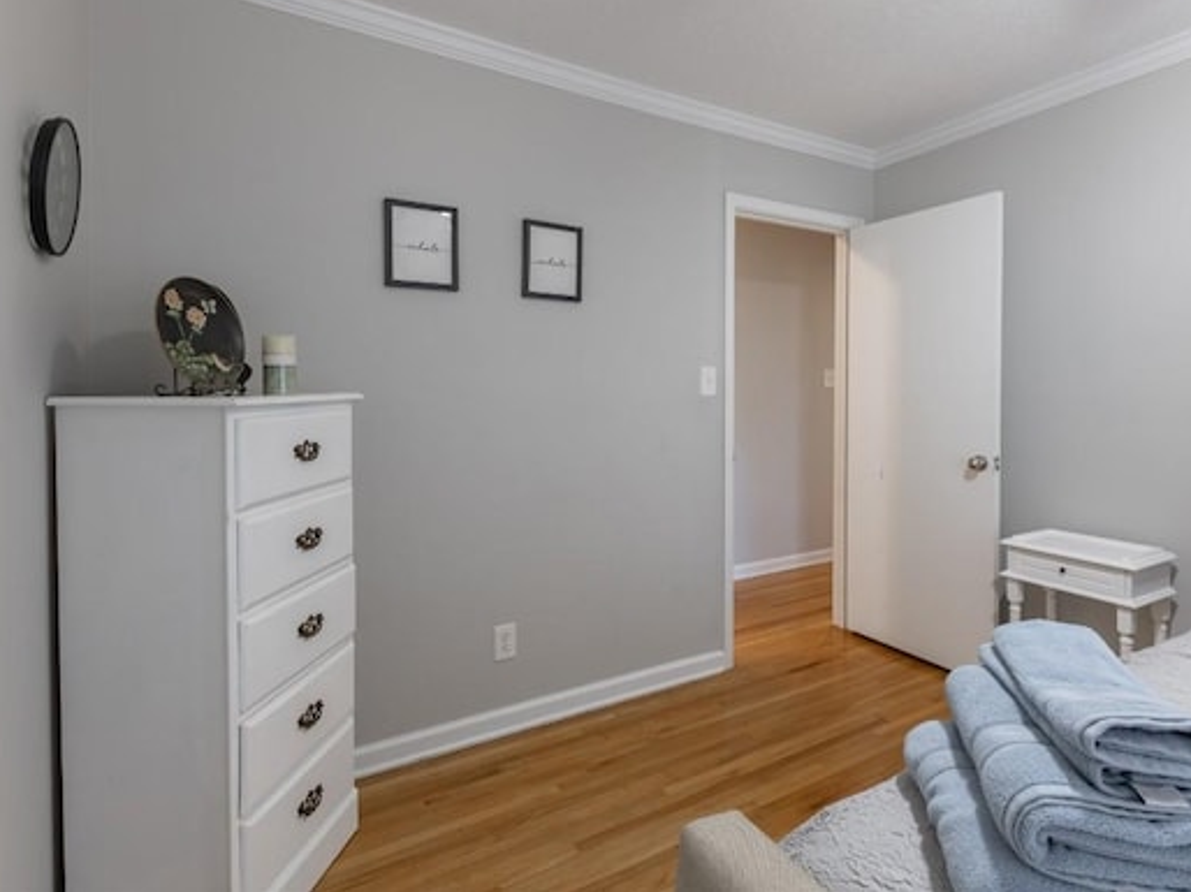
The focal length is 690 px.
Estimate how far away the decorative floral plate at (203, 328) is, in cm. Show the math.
Endpoints: (198, 277), (198, 395)
Real size ≈ 28.1 cm
Size in pixels = 395 − 277 = 118 px
Depth = focal length × real size ÷ size in pixels = 690 × 28.1 ÷ 118 = 164.3 cm
